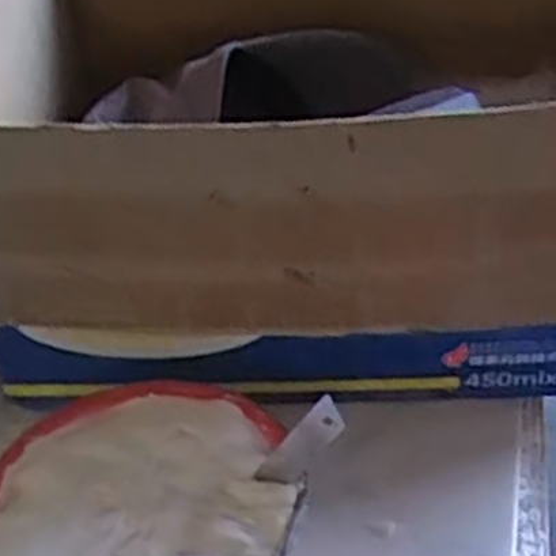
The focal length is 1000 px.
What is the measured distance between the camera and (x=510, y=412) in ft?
1.958

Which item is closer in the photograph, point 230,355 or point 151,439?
point 151,439

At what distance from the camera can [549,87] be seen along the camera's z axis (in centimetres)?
77.7

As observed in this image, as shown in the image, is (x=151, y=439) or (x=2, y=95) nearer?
(x=151, y=439)

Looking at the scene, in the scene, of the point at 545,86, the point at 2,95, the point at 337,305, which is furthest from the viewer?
the point at 545,86

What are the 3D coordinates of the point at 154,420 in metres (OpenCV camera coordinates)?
(-0.066, 0.077, 0.540)

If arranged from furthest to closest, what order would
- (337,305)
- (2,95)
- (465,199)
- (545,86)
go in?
1. (545,86)
2. (2,95)
3. (337,305)
4. (465,199)

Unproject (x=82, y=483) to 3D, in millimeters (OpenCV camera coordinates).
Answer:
(-100, 105, 517)

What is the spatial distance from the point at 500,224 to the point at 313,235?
0.097 m

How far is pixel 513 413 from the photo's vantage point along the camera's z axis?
0.597 meters

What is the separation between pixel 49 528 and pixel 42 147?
18.8 cm

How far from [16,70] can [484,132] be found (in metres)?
0.324

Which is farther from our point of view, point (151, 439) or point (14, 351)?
point (14, 351)

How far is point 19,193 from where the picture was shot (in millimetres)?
525

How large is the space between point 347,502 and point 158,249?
0.173 metres

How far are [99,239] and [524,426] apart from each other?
27.1 cm

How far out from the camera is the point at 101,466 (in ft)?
1.713

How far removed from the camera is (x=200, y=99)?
0.686 meters

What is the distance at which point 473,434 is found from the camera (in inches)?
23.37

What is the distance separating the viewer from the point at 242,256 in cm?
53.9

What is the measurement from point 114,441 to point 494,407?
0.226 meters

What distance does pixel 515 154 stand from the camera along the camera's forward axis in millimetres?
479

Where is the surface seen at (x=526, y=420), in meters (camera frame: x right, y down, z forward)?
(0.150, 0.086, 0.595)
